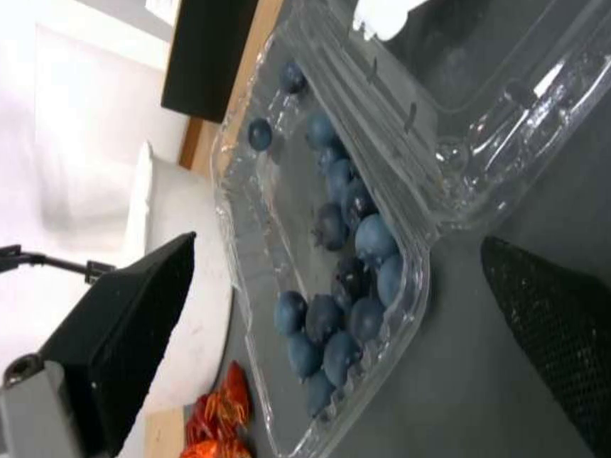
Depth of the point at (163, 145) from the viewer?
Somewhere near 64.0 centimeters.
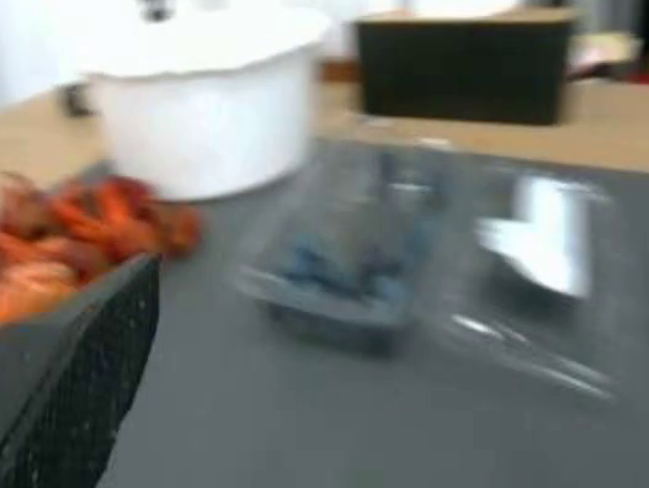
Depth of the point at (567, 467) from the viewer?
Somewhere near 25.3 centimeters.
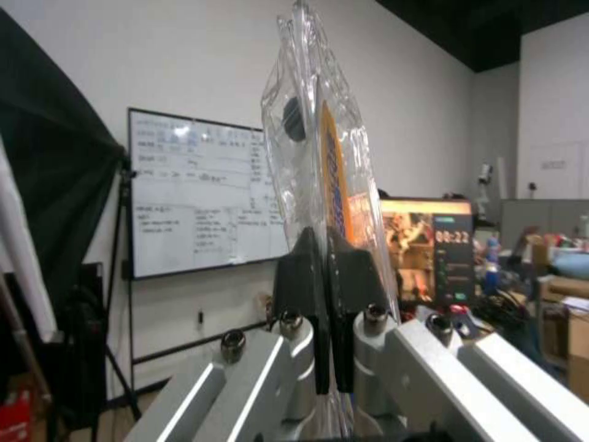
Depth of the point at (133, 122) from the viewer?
Somewhere near 195.1 centimeters.
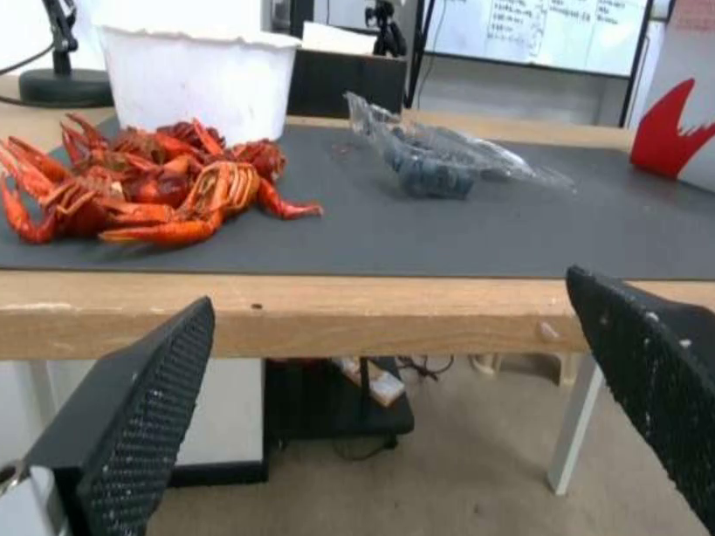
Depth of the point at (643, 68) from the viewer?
Somewhere near 274.0 centimeters.
